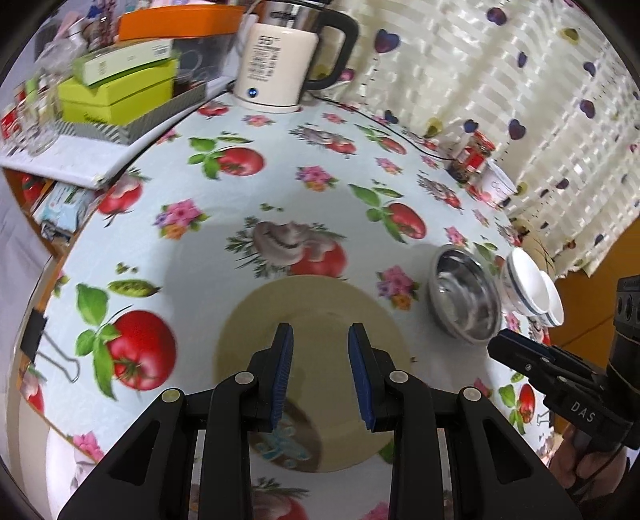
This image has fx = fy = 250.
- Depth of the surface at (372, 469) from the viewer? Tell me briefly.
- Roughly 0.152 metres.
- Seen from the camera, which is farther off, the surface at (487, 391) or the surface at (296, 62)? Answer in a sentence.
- The surface at (296, 62) is the farther one.
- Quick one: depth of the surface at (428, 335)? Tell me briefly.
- 0.240 metres.
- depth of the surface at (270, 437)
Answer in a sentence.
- It's about 0.126 metres away.
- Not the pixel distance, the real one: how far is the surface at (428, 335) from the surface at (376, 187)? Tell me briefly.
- About 0.225 metres apart.
